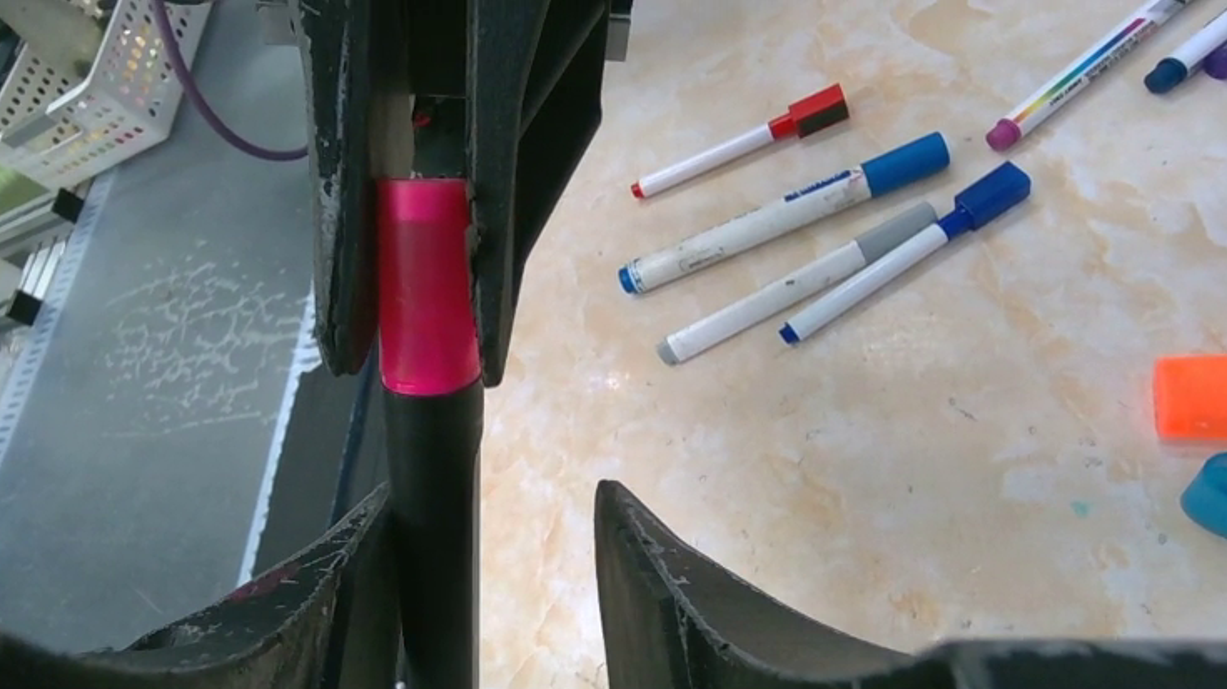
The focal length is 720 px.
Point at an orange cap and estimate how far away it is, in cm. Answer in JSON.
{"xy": [1187, 377], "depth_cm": 21.8}
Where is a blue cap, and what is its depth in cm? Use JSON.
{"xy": [908, 164], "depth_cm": 29.2}
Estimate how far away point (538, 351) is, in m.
0.37
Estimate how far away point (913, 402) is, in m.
0.27
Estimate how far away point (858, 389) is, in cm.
28.0
